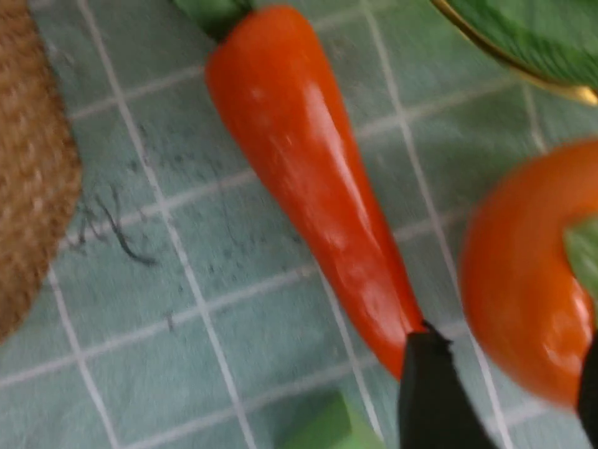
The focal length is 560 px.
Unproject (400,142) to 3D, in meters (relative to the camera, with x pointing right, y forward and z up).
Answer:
(0.041, 0.226, 0.033)

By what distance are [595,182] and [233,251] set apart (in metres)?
0.126

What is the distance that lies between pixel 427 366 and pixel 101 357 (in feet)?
0.504

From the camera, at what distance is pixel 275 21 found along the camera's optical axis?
0.570 feet

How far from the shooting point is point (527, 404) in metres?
0.234

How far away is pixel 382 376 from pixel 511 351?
0.070 metres

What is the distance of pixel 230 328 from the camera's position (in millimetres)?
220

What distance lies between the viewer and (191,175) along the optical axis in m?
0.218

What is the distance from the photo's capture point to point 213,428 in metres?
0.219

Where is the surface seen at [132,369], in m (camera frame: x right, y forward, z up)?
(-0.064, 0.216, -0.056)

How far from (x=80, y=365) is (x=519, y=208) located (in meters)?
0.166

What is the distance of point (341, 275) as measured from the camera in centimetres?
19.3

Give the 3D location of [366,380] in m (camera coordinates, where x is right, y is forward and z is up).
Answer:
(0.027, 0.226, -0.063)

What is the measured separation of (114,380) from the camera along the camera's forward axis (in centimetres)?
21.5

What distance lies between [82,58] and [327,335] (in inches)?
5.59

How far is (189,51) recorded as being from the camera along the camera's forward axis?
217 mm

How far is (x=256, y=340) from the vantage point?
22.1 centimetres
